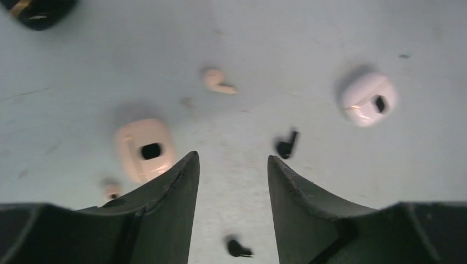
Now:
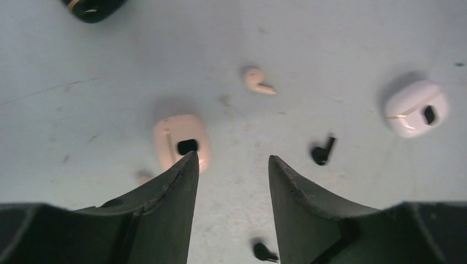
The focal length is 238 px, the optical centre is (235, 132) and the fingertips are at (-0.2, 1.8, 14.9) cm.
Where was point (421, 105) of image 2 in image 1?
[372, 95]
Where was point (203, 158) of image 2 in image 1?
[169, 160]
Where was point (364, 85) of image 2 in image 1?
[320, 79]
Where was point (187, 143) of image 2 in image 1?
[150, 148]
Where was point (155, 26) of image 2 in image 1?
[110, 31]
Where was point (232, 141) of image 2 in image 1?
[197, 142]
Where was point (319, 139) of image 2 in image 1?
[282, 134]
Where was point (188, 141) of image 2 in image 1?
[150, 145]
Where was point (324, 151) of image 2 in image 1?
[288, 145]
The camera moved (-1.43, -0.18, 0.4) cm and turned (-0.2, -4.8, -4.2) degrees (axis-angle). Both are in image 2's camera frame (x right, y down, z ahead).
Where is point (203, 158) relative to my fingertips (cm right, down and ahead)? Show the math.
Match in image 1: (169, 160)
Lens distortion: small
Without the rotation = (169, 160) rotated by (0.2, 4.8, 4.2) degrees = (188, 155)
Parallax in x = 188 - 203 = -15 px
Pixels from centre = 188 - 235 = -47 px
Depth = (focal length · move right - pixels from centre · move ahead) / parallax = (238 · (-1.43) - (-47) · 0.4) / (-15) = (-340.34 - (-18.8)) / (-15) = -321.54 / (-15) = 21.4 cm
Right of the camera = (x - centre x) · depth / focal length = (203 - 235) · 21.4 / 238 = -2.9 cm
Down from the camera = (y - centre y) · depth / focal length = (158 - 132) · 21.4 / 238 = 2.3 cm
Offset = (right, down, depth) - fingertips = (-2.9, 2.3, 21.4) - (-0.2, 1.8, 14.9) = (-2.7, 0.5, 6.5) cm
Between the fingers? no
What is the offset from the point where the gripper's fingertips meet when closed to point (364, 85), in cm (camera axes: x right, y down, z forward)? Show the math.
Match in image 1: (320, 79)
Lens distortion: small
Without the rotation = (320, 79) rotated by (0.2, 4.8, 4.2) degrees = (347, 84)
Parallax in x = 347 - 364 = -17 px
Pixels from centre = 347 - 235 = 112 px
Depth = (focal length · move right - pixels from centre · move ahead) / parallax = (238 · (-1.43) - 112 · 0.4) / (-17) = (-340.34 - 44.8) / (-17) = -385.14 / (-17) = 22.7 cm
Right of the camera ≈ 12.6 cm
Down from the camera ≈ -4.5 cm
Offset = (right, down, depth) - fingertips = (12.6, -4.5, 22.7) - (-0.2, 1.8, 14.9) = (12.8, -6.3, 7.8) cm
Between the fingers? no
